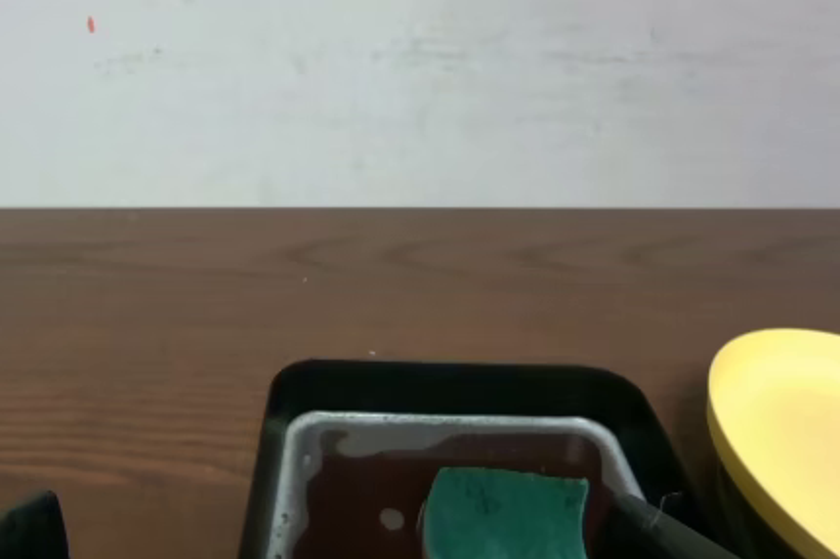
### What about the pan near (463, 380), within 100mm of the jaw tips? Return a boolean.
false

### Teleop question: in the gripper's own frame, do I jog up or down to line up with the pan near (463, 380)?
down

